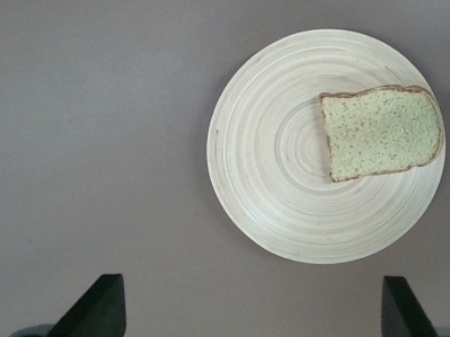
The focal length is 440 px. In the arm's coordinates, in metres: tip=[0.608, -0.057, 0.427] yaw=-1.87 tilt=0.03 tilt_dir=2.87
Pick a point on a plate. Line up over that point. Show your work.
Plate: pixel (267, 153)
Where the gripper would land: (273, 146)
Error right in the image ~ -0.007 m
Error up in the image ~ -0.010 m
Image right, in the arm's axes = (cos(yaw), sin(yaw)) = (cos(-1.87), sin(-1.87)) = (-0.295, -0.956)
Image up, in the arm's axes = (-sin(yaw), cos(yaw)) = (0.956, -0.295)
Move = error right * image right + error up * image up = -0.007 * (-0.295, -0.956) + (-0.010) * (0.956, -0.295) = (-0.007, 0.010) m
Goal = tip + move = (0.608, -0.057) + (-0.007, 0.010) = (0.601, -0.047) m
Distance to move = sqrt((-0.007)**2 + 0.010**2) = 0.012 m
Lined up to begin with (within 0.02 m)? 0.012 < 0.02, so yes
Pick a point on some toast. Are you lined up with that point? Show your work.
Toast: pixel (381, 132)
Where the gripper would land: (273, 146)
Error right in the image ~ 0.139 m
Error up in the image ~ 0.019 m
Image right, in the arm's axes = (cos(yaw), sin(yaw)) = (cos(-1.87), sin(-1.87)) = (-0.295, -0.956)
Image up, in the arm's axes = (-sin(yaw), cos(yaw)) = (0.956, -0.295)
Move = error right * image right + error up * image up = 0.139 * (-0.295, -0.956) + 0.019 * (0.956, -0.295) = (-0.023, -0.138) m
Goal = tip + move = (0.608, -0.057) + (-0.023, -0.138) = (0.585, -0.195) m
Distance to move = sqrt((-0.023)**2 + (-0.138)**2) = 0.140 m
Lined up (within 0.02 m)? 0.140 >= 0.02, so no
